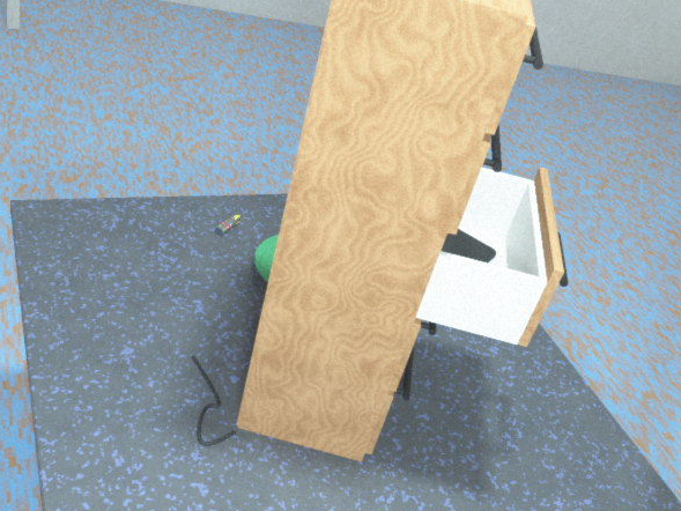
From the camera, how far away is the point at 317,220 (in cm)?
94.8

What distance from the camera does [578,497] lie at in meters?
1.217

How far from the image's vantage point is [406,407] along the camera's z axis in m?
1.282

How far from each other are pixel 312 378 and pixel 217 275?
0.407 meters

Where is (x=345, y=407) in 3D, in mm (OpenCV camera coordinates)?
(6, 210, 1116)

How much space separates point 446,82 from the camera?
833mm

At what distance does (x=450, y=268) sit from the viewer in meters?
0.977

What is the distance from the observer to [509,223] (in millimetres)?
1208

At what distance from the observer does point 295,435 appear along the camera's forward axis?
45.74 inches

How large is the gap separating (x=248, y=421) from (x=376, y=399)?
19.6cm

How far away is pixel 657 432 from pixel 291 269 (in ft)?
5.807

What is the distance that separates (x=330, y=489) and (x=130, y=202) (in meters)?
0.721

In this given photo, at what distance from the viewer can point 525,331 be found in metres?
1.013

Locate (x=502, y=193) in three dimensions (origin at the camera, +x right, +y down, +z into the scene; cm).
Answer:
(23.3, -8.9, 118.2)

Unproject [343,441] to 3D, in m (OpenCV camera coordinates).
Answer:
(0.005, 0.265, 1.155)

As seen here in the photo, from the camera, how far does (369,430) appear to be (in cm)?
113.6
